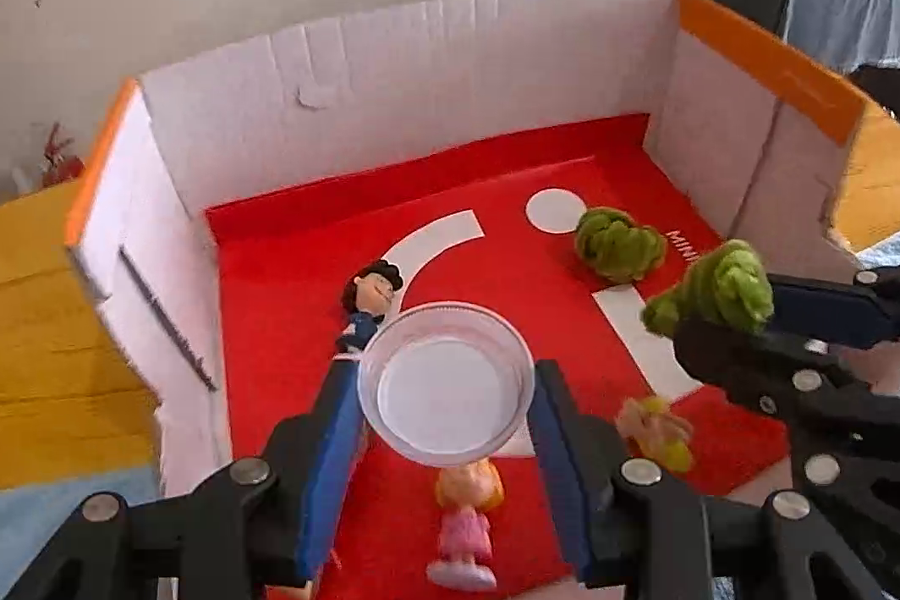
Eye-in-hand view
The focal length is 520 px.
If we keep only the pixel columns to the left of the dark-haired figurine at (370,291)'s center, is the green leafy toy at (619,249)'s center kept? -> no
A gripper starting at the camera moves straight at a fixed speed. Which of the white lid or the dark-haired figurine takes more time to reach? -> the dark-haired figurine
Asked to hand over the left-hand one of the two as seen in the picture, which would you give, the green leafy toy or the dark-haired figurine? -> the dark-haired figurine
